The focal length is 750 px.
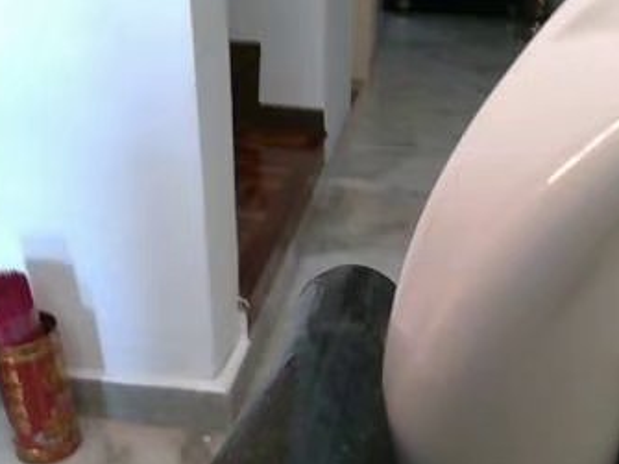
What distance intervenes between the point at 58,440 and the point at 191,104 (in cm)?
56.1

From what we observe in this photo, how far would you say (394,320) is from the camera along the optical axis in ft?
0.199

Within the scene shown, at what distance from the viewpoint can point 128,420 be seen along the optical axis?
49.21 inches

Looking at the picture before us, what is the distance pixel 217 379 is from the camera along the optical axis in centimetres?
120.9

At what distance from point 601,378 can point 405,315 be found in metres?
0.016

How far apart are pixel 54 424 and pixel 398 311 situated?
3.883ft

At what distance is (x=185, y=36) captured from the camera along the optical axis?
98.6 centimetres

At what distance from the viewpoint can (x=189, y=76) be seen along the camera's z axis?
1005mm

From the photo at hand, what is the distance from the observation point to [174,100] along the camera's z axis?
1.021 meters

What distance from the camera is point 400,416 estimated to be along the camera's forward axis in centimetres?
6.0

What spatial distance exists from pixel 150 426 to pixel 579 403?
4.122 ft

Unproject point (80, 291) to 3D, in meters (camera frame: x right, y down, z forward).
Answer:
(-0.354, 0.094, 1.173)

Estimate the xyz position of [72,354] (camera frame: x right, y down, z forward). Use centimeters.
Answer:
(-38.4, 20.1, 122.6)

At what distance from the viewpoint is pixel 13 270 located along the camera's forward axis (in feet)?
3.860

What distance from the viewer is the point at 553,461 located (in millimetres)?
58

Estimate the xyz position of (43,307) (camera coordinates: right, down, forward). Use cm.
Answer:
(-41.9, 12.2, 119.7)
